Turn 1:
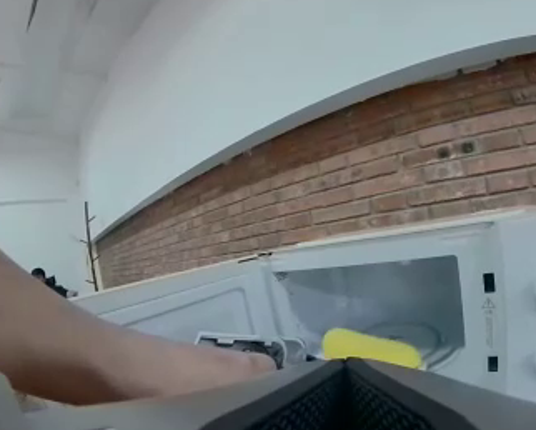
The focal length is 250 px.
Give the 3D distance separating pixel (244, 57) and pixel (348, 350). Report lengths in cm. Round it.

109 centimeters.

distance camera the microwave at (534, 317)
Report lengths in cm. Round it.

13 centimeters.

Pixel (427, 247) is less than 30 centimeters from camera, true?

Yes.

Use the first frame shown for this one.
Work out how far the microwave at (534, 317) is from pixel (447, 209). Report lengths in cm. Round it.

54 centimeters.

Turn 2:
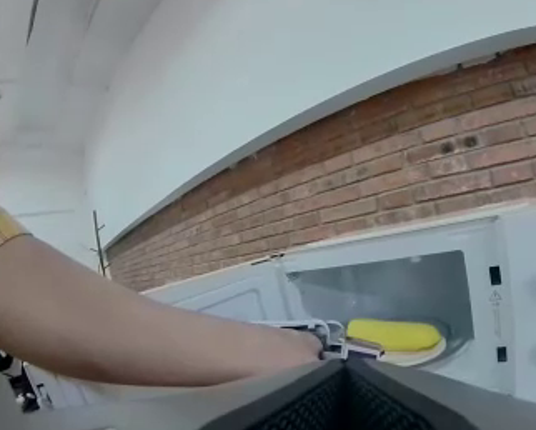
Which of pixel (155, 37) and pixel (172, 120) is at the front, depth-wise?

Pixel (172, 120).

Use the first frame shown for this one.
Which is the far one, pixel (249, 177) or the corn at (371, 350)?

Pixel (249, 177).

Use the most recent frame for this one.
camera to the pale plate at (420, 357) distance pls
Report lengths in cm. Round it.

28 centimeters.

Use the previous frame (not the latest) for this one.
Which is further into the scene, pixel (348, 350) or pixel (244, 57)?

Pixel (244, 57).

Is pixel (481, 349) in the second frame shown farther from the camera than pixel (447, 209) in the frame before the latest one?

No.

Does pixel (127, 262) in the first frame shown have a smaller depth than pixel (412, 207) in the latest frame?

No.

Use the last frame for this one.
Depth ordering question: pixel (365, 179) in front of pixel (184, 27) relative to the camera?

Yes.

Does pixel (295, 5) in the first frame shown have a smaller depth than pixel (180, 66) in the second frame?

Yes.

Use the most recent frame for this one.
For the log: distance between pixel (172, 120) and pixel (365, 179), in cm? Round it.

118 centimeters.

